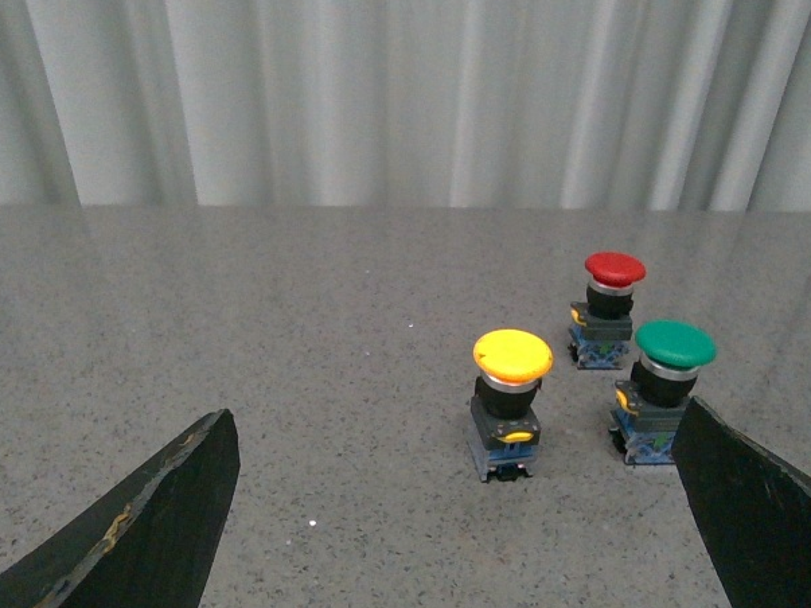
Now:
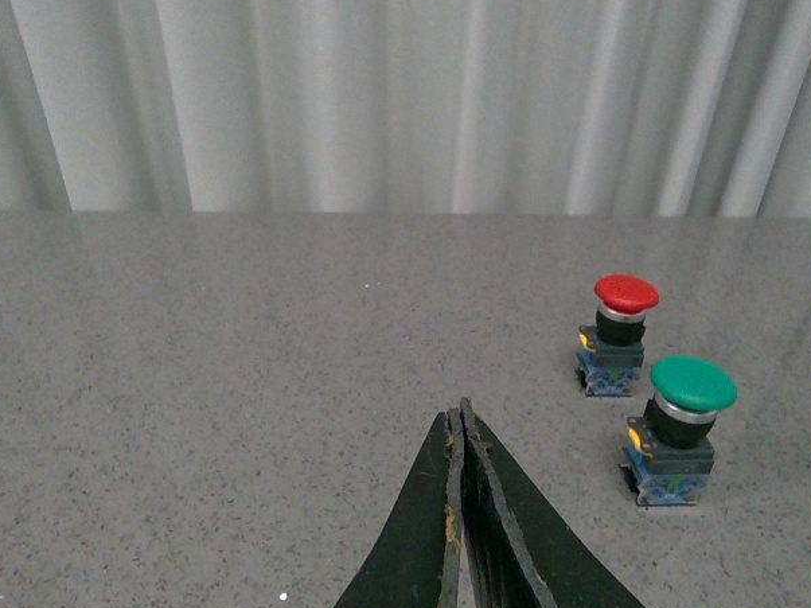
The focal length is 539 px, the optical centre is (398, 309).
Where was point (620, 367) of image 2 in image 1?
[610, 341]
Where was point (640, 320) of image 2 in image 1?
[629, 294]
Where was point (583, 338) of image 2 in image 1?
[574, 313]
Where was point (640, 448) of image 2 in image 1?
[627, 407]
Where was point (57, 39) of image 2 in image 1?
[69, 37]
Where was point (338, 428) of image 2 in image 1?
[339, 397]
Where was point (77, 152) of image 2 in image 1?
[86, 147]
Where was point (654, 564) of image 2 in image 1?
[640, 515]
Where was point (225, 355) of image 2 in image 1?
[231, 333]
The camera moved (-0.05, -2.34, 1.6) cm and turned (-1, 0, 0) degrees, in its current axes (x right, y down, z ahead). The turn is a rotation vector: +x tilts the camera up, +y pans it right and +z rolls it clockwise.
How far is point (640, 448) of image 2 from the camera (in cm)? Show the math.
Match in image 1: (627, 407)
Lens distortion: small
With the camera's turn undone = (627, 407) rotated by (1, 0, 0) degrees = (626, 397)
Parallax in y = 397 - 448 = -51 px
Pixels from centre = 397 - 309 = 88 px
Depth = (focal length × move down - pixels from centre × move ahead) / parallax = (539 × (-2.34) - 88 × 1.6) / (-51) = (-1261.26 - 140.8) / (-51) = -1402.06 / (-51) = 27.5 cm
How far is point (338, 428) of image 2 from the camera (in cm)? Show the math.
Match in image 1: (339, 397)
Lens distortion: small
With the camera's turn undone = (339, 397) rotated by (1, 0, 0) degrees = (339, 387)
Parallax in y = 387 - 428 = -41 px
Pixels from centre = 387 - 309 = 78 px
Depth = (focal length × move down - pixels from centre × move ahead) / parallax = (539 × (-2.34) - 78 × 1.6) / (-41) = (-1261.26 - 124.8) / (-41) = -1386.06 / (-41) = 33.8 cm
